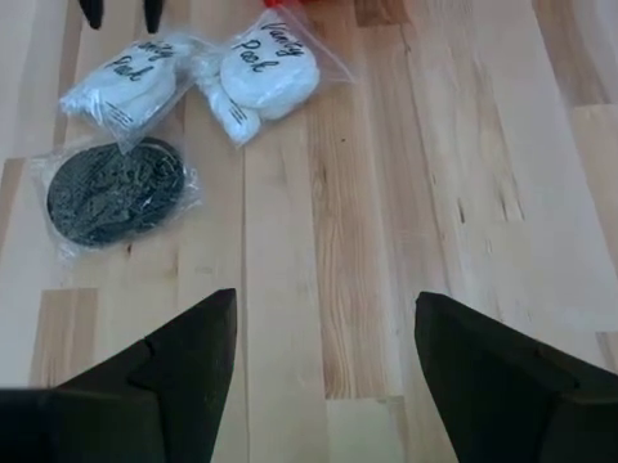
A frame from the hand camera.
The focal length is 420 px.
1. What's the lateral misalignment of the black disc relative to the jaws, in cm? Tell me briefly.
It's 12.4 centimetres left.
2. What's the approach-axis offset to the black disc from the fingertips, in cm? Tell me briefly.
The black disc is 17.3 centimetres ahead.
